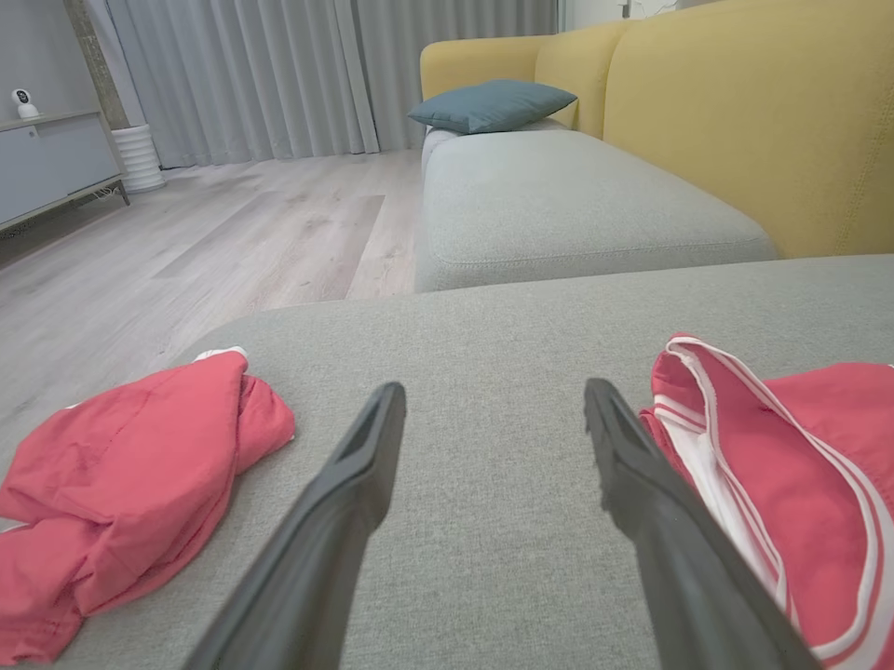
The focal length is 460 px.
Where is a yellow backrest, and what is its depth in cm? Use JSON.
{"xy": [854, 114], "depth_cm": 58.7}
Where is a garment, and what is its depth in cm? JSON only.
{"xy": [130, 462], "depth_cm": 24.3}
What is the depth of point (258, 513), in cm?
25.3
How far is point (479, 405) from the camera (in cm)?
31.2
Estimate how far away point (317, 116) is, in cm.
335.2
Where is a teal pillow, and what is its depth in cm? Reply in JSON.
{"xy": [498, 105], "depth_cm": 160.0}
